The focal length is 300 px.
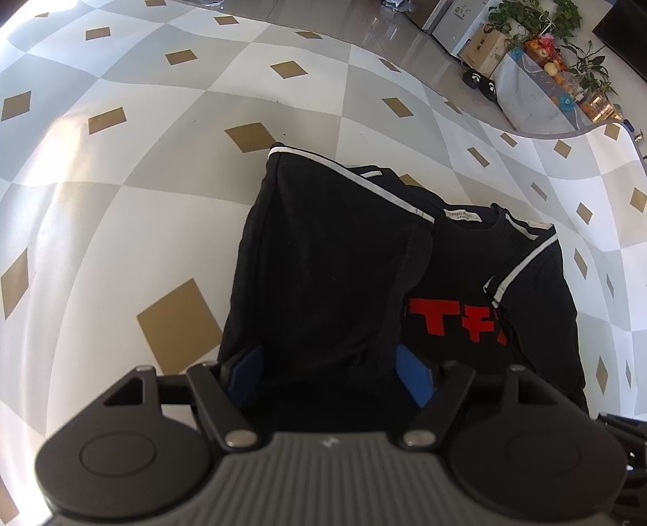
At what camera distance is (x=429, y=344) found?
0.20 metres

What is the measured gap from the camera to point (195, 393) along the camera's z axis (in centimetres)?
7.8

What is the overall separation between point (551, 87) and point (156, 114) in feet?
6.04

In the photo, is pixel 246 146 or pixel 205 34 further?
pixel 205 34

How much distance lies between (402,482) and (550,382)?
27.2cm

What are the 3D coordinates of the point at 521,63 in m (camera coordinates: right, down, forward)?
(1.186, -1.343, 1.214)

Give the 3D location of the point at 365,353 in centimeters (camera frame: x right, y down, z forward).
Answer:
(2.1, 4.4, 17.6)

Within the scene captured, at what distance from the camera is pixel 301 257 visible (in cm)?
18.6

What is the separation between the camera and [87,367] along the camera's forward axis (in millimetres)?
128

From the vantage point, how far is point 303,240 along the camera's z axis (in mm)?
190

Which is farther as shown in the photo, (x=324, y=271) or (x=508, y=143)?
(x=508, y=143)

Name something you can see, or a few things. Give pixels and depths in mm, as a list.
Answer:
- tablecloth (121,211): 175 mm

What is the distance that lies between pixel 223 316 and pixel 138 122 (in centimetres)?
22.9

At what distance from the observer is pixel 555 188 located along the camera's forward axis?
0.54m

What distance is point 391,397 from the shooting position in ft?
0.58

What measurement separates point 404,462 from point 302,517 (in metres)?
0.02

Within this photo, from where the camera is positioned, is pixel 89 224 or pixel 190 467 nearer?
pixel 190 467

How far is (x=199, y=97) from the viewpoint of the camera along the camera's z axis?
27.7 cm
